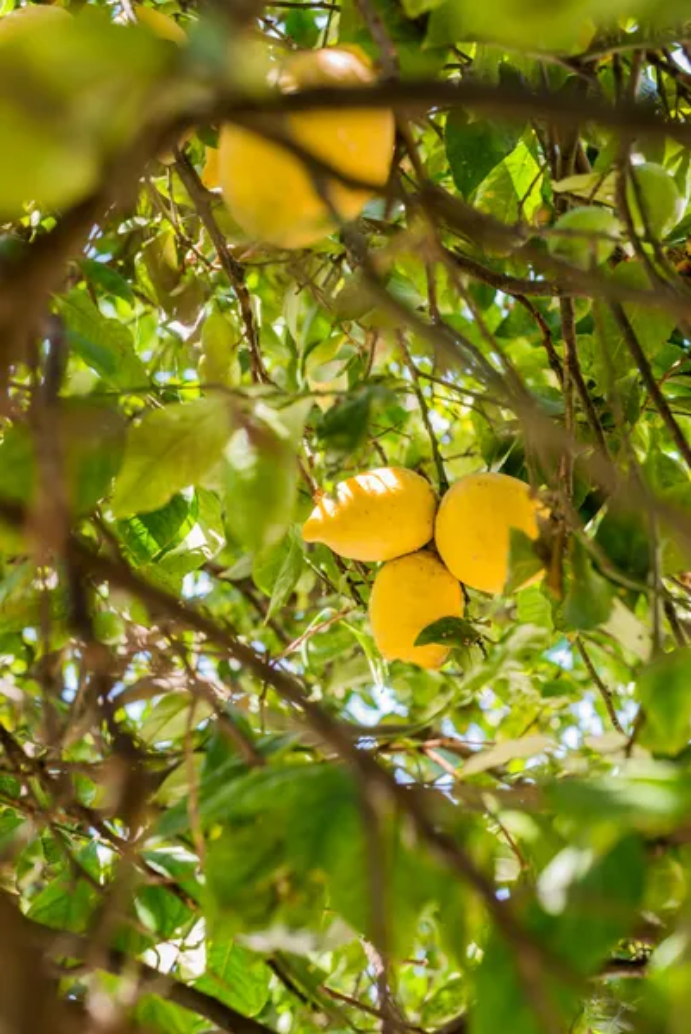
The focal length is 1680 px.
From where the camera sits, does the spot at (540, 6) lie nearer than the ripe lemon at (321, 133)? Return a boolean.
True
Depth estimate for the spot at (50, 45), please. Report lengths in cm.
44.3 cm.
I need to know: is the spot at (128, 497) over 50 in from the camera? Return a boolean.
False
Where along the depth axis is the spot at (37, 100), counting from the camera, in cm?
44.1 cm.
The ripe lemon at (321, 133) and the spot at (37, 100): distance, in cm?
21.5 cm.
